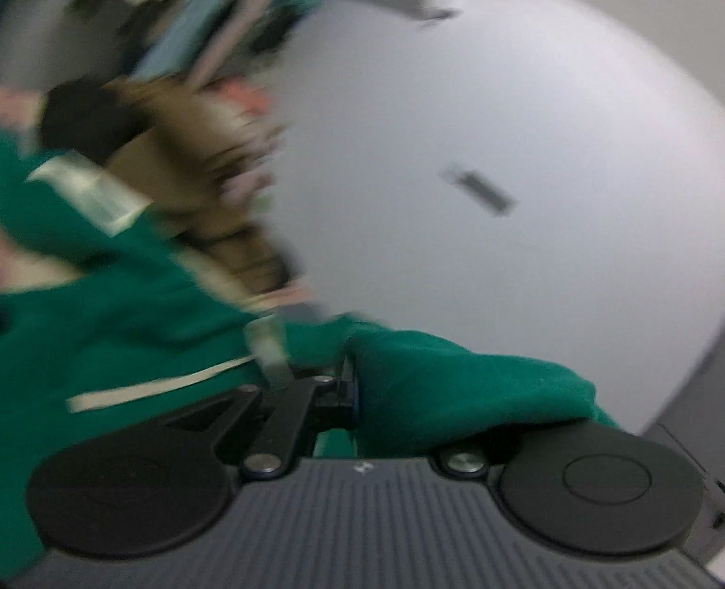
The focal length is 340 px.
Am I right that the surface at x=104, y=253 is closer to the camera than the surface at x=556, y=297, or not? yep
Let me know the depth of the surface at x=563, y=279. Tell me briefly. 1.35 meters.
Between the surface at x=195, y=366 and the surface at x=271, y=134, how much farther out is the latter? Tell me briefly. Around 1.47 meters deeper.
